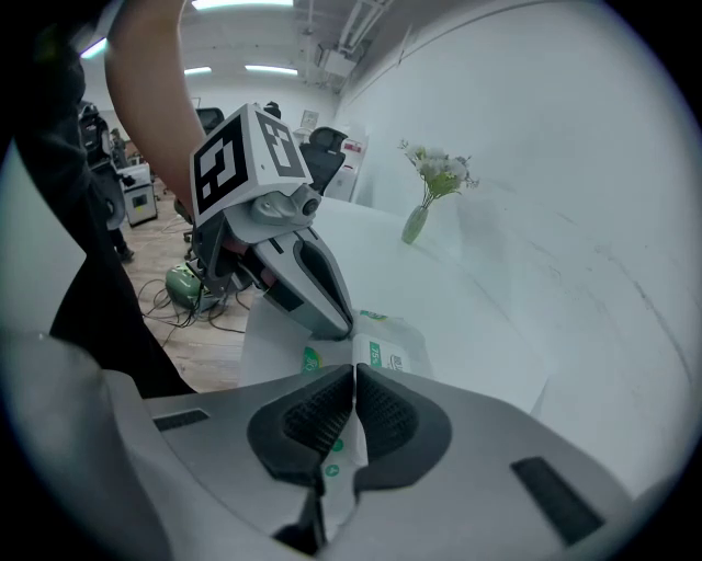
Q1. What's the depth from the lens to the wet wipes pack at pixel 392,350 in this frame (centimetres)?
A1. 15.5 cm

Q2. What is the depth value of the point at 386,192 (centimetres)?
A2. 116.2 cm

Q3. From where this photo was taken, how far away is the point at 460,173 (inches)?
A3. 14.2 in

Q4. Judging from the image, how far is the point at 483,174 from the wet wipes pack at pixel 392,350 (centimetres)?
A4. 73.1 cm

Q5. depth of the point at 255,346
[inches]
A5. 6.4 in

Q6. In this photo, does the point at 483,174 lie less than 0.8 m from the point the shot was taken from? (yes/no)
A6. yes

